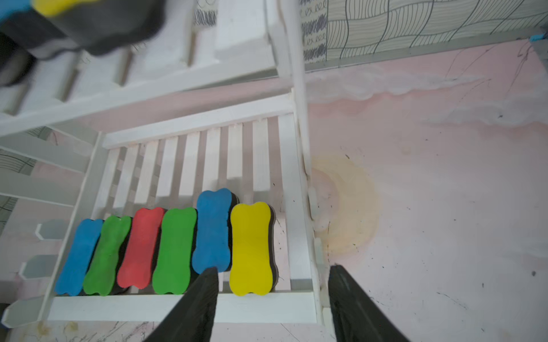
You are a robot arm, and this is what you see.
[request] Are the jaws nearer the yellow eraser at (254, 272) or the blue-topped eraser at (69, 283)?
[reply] the yellow eraser
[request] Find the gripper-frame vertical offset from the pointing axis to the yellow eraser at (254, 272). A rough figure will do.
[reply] 2 inches down
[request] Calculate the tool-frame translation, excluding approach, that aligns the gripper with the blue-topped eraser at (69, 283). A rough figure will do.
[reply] 8 inches left, then 4 inches down
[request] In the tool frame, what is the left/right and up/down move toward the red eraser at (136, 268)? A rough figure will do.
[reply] 5 inches left, then 3 inches down
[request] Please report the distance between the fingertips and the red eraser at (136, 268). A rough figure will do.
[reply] 6 inches
